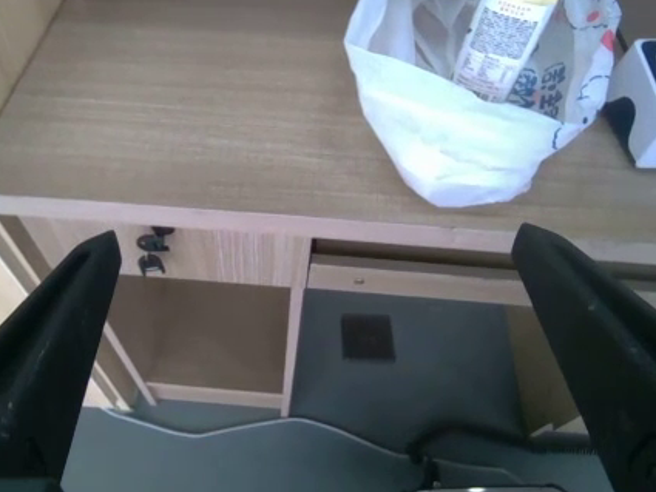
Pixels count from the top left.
Going by depth from the camera, is the spot at pixel <153, 438> the nearer one relative to the spot at pixel <596, 375>? No
Let me know the depth of the spot at pixel <156, 358>. Give it in centimeters. It's roughly 95.8 cm from the lens.
which of the spot at pixel <321, 216> and the spot at pixel <344, 119> does the camera see from farther away The spot at pixel <344, 119> is further.
Compute the depth difference, the spot at pixel <374, 455> minus the spot at pixel <417, 105>. Give it in centimeters. Around 61.2 cm, I think.
How far is the spot at pixel <417, 105> located from the spot at pixel <153, 438>? Give it in centimeters. About 88.1 cm.
Roughly how far is the spot at pixel <374, 455> from the spot at pixel <596, 375> in the actual scene? Give it in centimeters. About 101.9 cm, straight-line.
Now find how far the spot at pixel <344, 119> is from the spot at pixel <156, 358>. Give it in centimeters. Roughly 66.2 cm.
